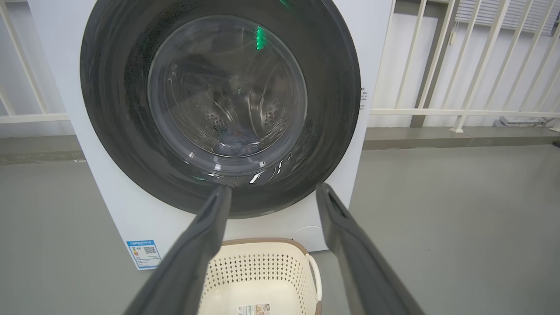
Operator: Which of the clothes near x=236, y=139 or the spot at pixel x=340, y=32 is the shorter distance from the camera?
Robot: The spot at pixel x=340, y=32 is closer to the camera.
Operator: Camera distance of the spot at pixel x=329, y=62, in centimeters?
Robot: Estimated at 34.9 centimeters.
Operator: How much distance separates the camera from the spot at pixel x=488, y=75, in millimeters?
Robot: Its depth is about 1345 millimeters.
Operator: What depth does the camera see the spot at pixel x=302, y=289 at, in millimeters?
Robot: It's about 485 millimeters away.
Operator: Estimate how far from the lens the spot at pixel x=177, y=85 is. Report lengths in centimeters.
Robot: It's 39.0 centimeters away.
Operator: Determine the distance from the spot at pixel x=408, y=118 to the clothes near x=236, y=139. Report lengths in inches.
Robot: Straight line: 59.6 inches.
